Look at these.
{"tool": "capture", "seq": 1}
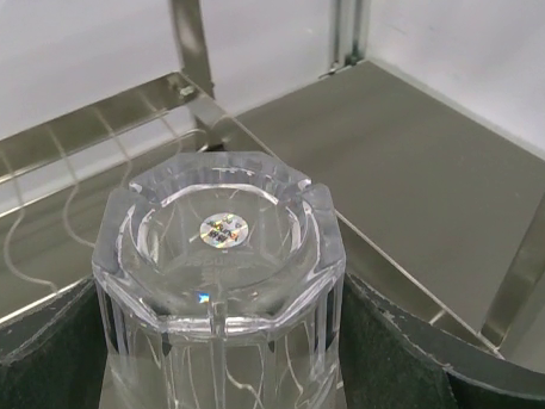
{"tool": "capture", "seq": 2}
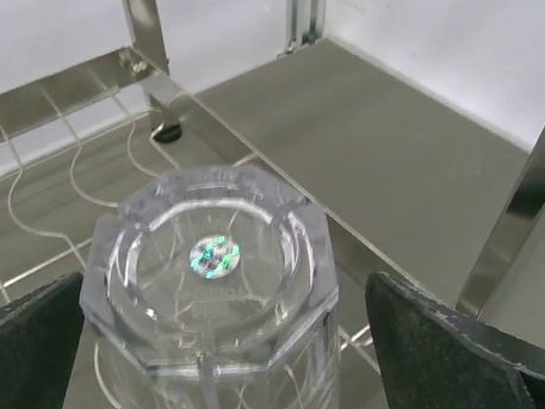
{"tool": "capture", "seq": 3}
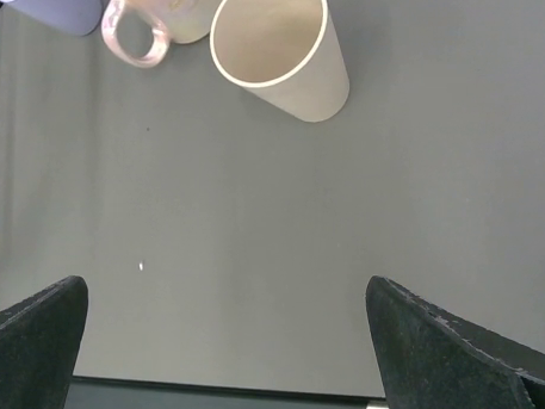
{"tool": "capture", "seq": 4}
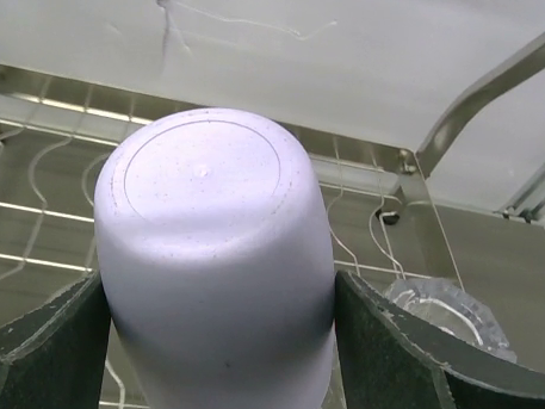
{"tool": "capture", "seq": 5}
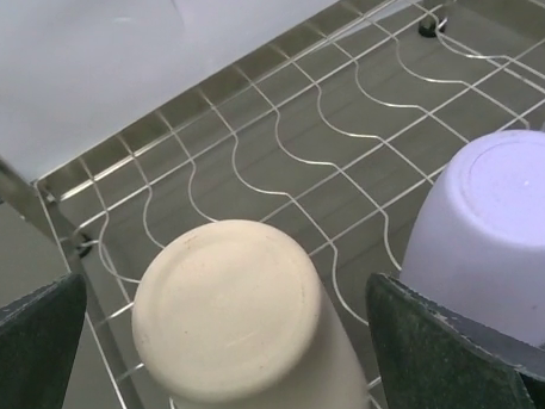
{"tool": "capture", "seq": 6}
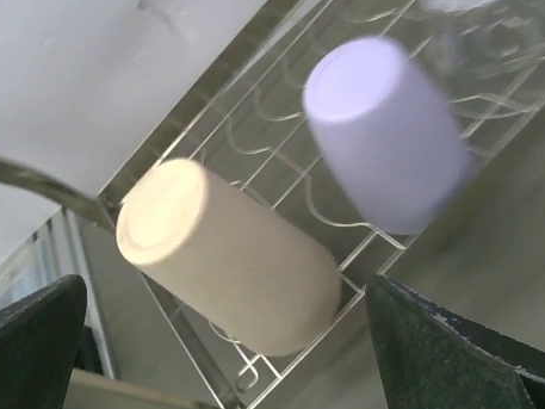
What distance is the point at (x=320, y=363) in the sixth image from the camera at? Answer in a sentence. The distance from the camera to the point at (x=320, y=363) in the sixth image is 33.0 centimeters.
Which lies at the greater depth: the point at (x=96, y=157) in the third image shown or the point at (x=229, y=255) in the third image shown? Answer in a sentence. Between the point at (x=96, y=157) in the third image shown and the point at (x=229, y=255) in the third image shown, the one lying at greater depth is the point at (x=96, y=157) in the third image shown.
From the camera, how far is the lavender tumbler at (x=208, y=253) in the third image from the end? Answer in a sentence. The lavender tumbler at (x=208, y=253) in the third image from the end appears at a camera distance of 9.8 centimeters.
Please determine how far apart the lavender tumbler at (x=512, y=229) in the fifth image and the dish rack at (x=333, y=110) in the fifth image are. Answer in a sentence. The distance separating the lavender tumbler at (x=512, y=229) in the fifth image and the dish rack at (x=333, y=110) in the fifth image is roughly 27.9 centimeters.
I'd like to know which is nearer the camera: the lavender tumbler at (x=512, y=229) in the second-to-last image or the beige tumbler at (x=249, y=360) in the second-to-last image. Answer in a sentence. Looking at the lavender tumbler at (x=512, y=229) in the second-to-last image and the beige tumbler at (x=249, y=360) in the second-to-last image, what sits nearer the lens is the beige tumbler.
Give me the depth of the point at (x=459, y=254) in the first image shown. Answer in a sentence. The distance from the camera to the point at (x=459, y=254) in the first image shown is 31.1 centimeters.
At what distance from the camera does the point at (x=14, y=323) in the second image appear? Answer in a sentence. Measured from the camera, the point at (x=14, y=323) in the second image is 9.7 centimeters away.
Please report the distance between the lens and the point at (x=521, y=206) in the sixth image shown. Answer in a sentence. Along the camera's viewing axis, the point at (x=521, y=206) in the sixth image shown is 32.4 centimeters out.
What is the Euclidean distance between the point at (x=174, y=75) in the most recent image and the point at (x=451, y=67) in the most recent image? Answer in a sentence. As the crow flies, the point at (x=174, y=75) in the most recent image to the point at (x=451, y=67) in the most recent image is 39.4 centimeters.
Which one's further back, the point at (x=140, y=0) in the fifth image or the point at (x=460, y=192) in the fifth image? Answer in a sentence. Comparing how far the point at (x=140, y=0) in the fifth image and the point at (x=460, y=192) in the fifth image are from the camera, the farther is the point at (x=140, y=0) in the fifth image.
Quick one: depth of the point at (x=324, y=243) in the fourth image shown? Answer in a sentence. The point at (x=324, y=243) in the fourth image shown sits 12.1 centimeters from the camera.
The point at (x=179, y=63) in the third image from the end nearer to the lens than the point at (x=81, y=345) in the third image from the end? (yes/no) No.
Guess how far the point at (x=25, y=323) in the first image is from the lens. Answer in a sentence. The camera sees the point at (x=25, y=323) in the first image at a depth of 9.6 centimeters.
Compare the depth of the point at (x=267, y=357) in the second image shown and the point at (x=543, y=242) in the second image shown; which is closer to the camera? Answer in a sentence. Looking at the point at (x=267, y=357) in the second image shown and the point at (x=543, y=242) in the second image shown, what sits nearer the lens is the point at (x=267, y=357) in the second image shown.
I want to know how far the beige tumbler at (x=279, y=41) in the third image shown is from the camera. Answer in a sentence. The camera depth at the beige tumbler at (x=279, y=41) in the third image shown is 40.0 centimeters.
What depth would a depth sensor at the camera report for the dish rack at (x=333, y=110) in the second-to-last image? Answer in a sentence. The dish rack at (x=333, y=110) in the second-to-last image is at a depth of 42.5 centimeters.
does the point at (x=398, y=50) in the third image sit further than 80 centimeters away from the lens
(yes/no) No.
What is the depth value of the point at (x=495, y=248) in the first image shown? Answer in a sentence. The camera depth at the point at (x=495, y=248) in the first image shown is 31.4 centimeters.
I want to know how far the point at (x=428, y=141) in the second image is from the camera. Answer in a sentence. The image puts the point at (x=428, y=141) in the second image at a depth of 37.0 centimeters.
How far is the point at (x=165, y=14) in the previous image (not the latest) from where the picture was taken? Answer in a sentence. The image puts the point at (x=165, y=14) in the previous image (not the latest) at a depth of 45.6 centimeters.
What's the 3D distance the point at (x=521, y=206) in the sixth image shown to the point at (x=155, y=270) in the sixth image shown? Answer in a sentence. A string stretched from the point at (x=521, y=206) in the sixth image shown to the point at (x=155, y=270) in the sixth image shown would measure 24.5 centimeters.
